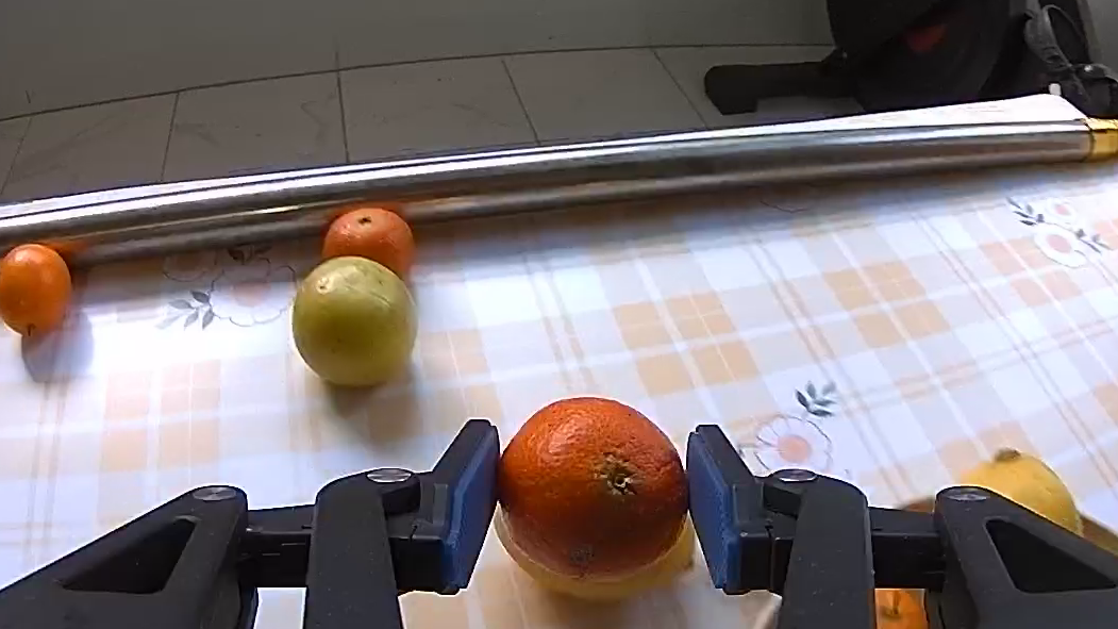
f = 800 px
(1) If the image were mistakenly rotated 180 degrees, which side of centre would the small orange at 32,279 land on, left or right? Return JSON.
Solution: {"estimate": "right"}
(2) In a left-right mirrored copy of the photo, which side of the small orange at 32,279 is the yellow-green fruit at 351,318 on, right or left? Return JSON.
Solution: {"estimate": "left"}
